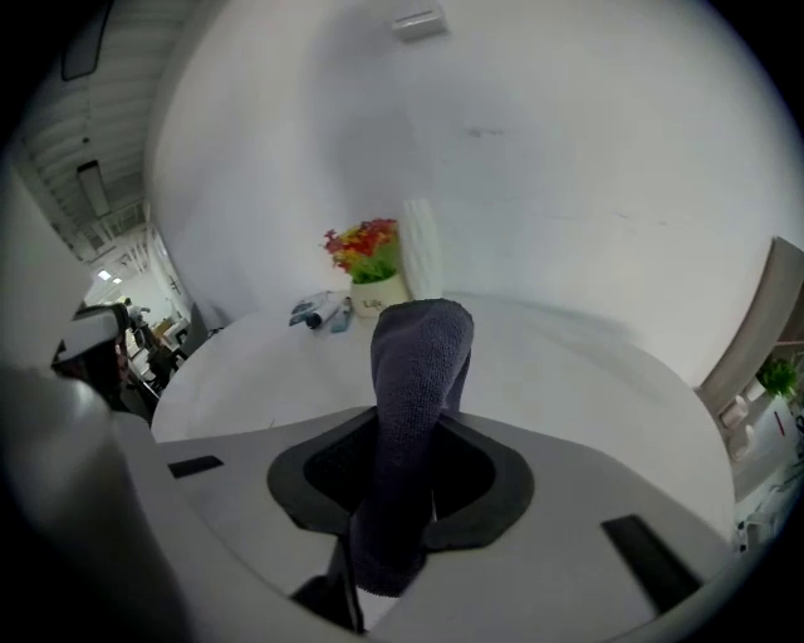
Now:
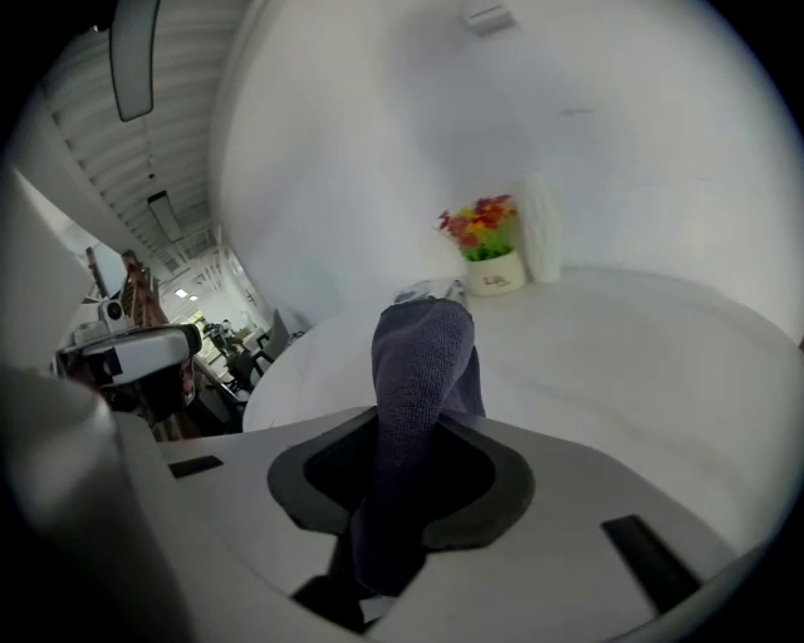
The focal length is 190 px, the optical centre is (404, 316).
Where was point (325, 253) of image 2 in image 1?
[240, 250]
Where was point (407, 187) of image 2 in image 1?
[310, 197]
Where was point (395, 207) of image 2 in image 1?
[299, 215]
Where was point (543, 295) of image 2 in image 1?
hidden
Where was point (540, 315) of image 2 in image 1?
hidden
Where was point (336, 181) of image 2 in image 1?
[250, 180]
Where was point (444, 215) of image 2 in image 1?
[329, 234]
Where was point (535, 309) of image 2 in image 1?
hidden
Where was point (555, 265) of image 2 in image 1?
[435, 293]
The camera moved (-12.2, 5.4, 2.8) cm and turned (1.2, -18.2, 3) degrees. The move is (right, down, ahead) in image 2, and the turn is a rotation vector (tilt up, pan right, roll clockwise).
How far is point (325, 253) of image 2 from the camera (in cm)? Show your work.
Same point in image 1: (240, 250)
Lens distortion: too large to triangulate
Estimated depth ≈ 81.3 cm
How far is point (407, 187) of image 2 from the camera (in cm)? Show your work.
Same point in image 1: (310, 197)
Lens distortion: too large to triangulate
Estimated depth ≈ 44.5 cm
